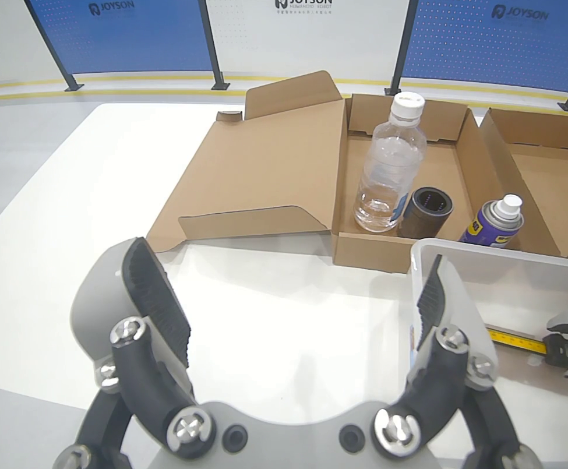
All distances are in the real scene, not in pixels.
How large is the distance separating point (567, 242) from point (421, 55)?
7.459 ft

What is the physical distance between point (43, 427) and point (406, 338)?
0.401 m

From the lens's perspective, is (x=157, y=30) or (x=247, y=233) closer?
(x=247, y=233)

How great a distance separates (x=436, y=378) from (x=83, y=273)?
448mm

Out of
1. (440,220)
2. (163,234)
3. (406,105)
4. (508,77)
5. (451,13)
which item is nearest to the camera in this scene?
(406,105)

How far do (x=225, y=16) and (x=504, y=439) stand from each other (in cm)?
268.9

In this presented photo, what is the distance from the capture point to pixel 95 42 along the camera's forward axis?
2370 mm

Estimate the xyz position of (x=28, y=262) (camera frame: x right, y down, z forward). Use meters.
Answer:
(-0.375, 0.040, 0.400)

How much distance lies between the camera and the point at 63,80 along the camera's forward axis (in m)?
2.694

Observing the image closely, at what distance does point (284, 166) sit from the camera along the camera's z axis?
42.5cm

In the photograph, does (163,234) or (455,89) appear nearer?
(163,234)

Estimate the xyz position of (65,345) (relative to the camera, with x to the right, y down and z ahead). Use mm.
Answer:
(-261, 131, 324)

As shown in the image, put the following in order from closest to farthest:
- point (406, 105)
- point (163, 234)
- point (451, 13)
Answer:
point (406, 105), point (163, 234), point (451, 13)

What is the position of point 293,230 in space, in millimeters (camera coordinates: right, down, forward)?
(12, -5, 332)

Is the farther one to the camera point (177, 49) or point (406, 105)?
point (177, 49)

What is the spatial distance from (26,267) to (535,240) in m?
0.696

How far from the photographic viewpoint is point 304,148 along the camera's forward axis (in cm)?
44.0

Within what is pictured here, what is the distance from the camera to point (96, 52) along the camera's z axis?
2443 mm

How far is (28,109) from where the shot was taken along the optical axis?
8.269 ft

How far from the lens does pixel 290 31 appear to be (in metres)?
2.098

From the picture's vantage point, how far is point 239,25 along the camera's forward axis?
2122 mm

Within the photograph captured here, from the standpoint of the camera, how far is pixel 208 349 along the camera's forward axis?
310 millimetres

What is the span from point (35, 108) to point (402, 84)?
129.78 inches
